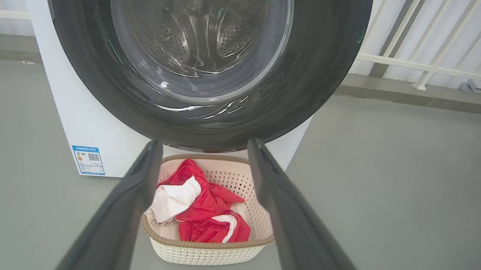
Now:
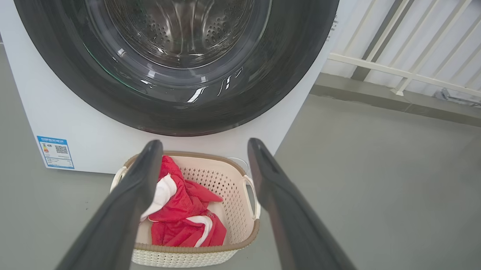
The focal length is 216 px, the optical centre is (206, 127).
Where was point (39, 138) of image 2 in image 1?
[73, 147]
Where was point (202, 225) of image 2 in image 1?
[227, 223]
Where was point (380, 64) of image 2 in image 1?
[398, 59]
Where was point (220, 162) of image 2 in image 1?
[240, 163]
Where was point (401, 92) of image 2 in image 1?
[423, 86]
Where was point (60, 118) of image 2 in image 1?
[93, 128]
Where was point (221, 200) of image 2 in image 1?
[243, 201]
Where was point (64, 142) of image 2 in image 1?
[96, 150]
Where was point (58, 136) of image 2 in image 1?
[90, 145]
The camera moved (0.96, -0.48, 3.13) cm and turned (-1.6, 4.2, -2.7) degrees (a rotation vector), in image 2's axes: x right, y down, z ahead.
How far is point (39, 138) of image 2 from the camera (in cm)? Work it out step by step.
In image 1: (73, 147)
Lens distortion: too large to triangulate
Depth by eye ≈ 51.2 cm
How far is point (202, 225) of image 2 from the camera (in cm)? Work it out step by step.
In image 1: (227, 223)
Lens distortion: small
Corrected for the turn = (227, 223) rotated by (1.6, -4.2, 2.7) degrees = (207, 216)
Disparity in y = 216 - 225 = -9 px, too small to triangulate
Depth by eye ≈ 46.4 cm
